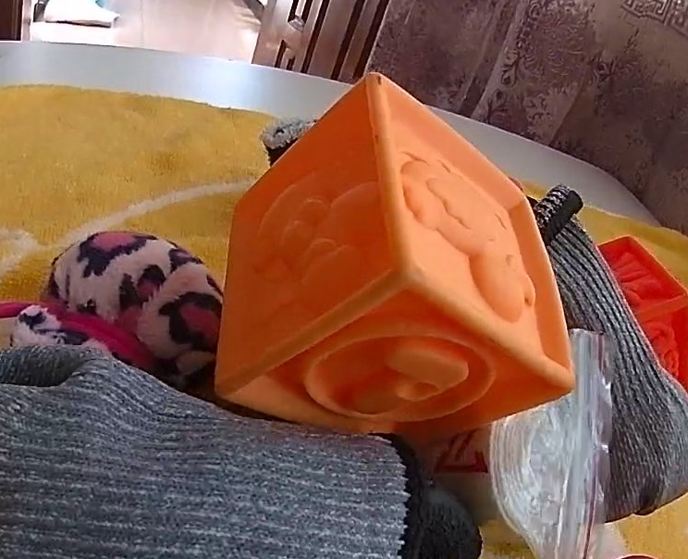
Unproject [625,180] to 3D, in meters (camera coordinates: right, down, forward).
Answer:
(0.352, -0.136, 0.639)

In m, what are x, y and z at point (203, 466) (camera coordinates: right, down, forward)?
(-0.023, 0.031, 0.088)

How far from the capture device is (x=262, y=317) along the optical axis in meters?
0.102

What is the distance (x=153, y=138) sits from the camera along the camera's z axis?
0.950 feet

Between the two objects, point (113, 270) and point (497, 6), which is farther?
point (497, 6)

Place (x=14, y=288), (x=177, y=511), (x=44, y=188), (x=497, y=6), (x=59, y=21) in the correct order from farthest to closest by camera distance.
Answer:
(x=59, y=21) > (x=497, y=6) > (x=44, y=188) > (x=14, y=288) > (x=177, y=511)

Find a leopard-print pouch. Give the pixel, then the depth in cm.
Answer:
(136, 295), 13.4 cm

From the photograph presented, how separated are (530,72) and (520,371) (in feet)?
2.030

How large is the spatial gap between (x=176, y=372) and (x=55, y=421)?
5.4cm

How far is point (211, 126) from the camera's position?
32.3 centimetres

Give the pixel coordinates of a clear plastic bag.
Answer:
(552, 476)

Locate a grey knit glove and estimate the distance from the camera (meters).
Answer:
(182, 494), 0.083 meters

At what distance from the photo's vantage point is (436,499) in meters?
0.116

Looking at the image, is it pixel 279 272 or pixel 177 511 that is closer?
pixel 177 511

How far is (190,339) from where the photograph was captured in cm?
13.9

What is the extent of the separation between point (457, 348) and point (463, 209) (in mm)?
27

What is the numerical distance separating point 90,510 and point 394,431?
6.1cm

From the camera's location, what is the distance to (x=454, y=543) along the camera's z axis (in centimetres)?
11.9

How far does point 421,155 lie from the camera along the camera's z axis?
0.350 ft

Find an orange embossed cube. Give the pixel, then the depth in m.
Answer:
(395,291), 0.083 m

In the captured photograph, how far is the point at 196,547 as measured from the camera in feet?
0.258
